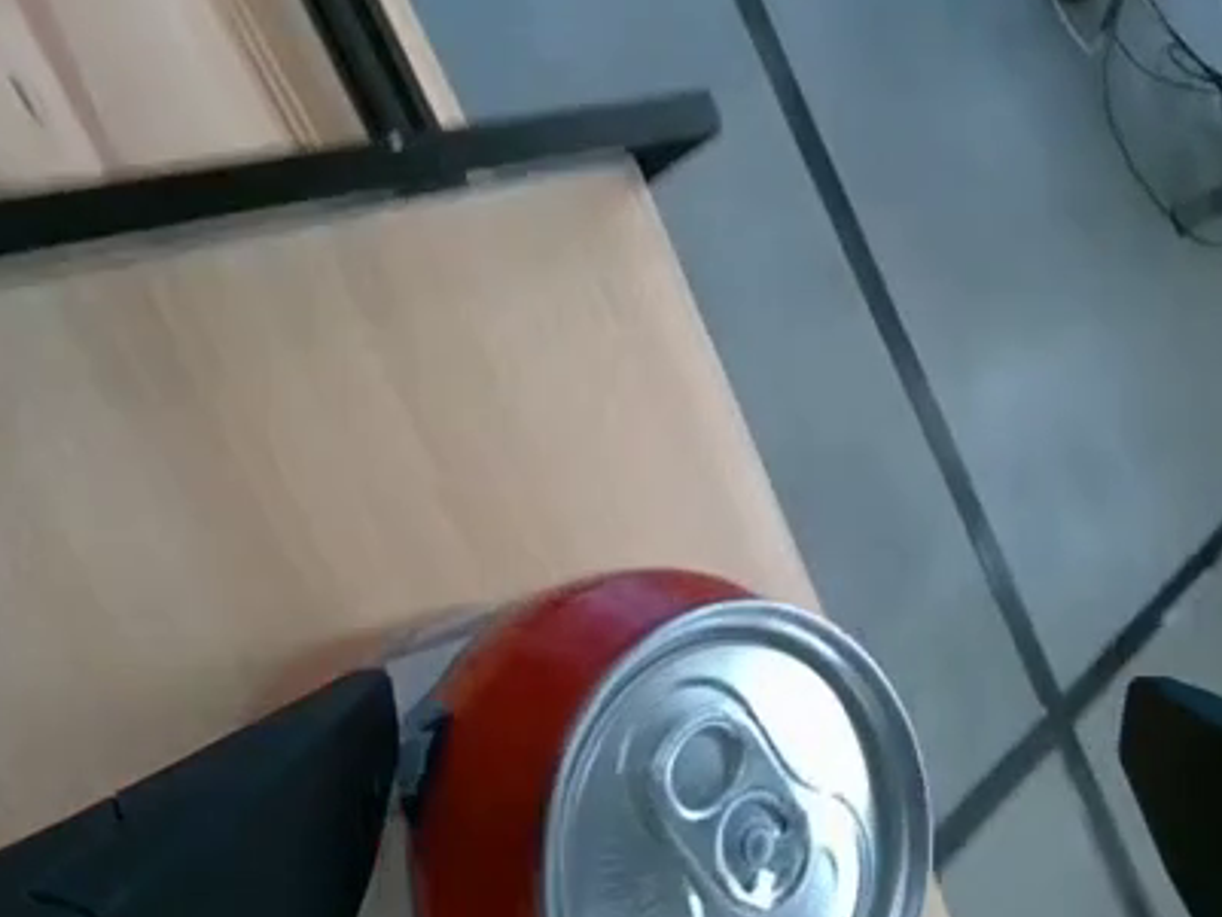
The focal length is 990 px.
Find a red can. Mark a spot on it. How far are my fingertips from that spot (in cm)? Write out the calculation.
Where the fingertips would meet: at (788, 710), depth ≈ 10.9 cm
Red can: at (720, 833), depth ≈ 10.3 cm
Ahead = object depth - fingertip depth = 10.3 - 10.9 = -0.6 cm
Right of the fingertips ≈ -0.8 cm
Down from the fingertips ≈ 1.2 cm
Straight-line distance = √(ahead² + right² + down²) = √((-0.6)² + (-0.8)² + 1.2²) = 1.6 cm
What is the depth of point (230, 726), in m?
0.19
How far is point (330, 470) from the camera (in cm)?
20.8
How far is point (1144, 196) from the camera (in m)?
2.53
